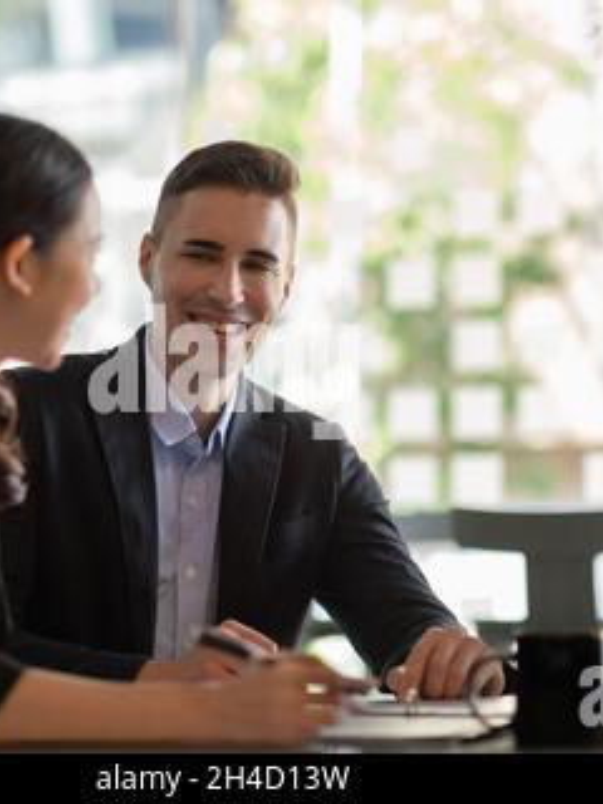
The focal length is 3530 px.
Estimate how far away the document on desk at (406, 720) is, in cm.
340.5
